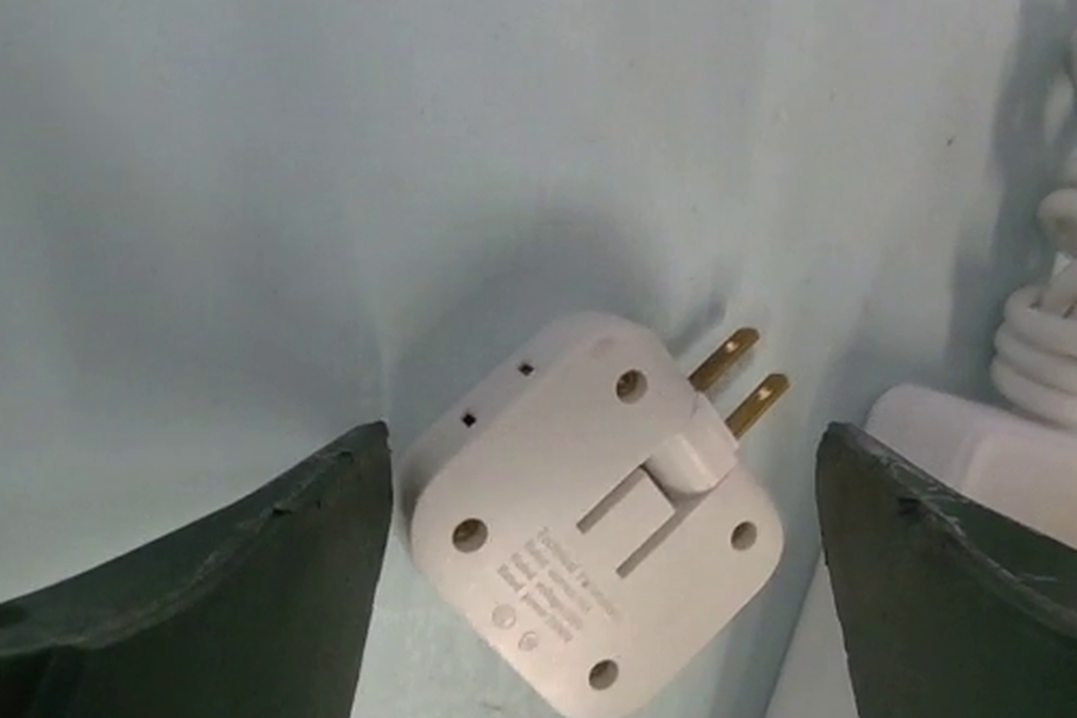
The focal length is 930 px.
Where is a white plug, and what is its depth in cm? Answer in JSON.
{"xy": [594, 523], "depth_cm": 15.5}
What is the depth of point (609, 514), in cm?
15.5
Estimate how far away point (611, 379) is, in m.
0.15
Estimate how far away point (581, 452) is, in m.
0.15
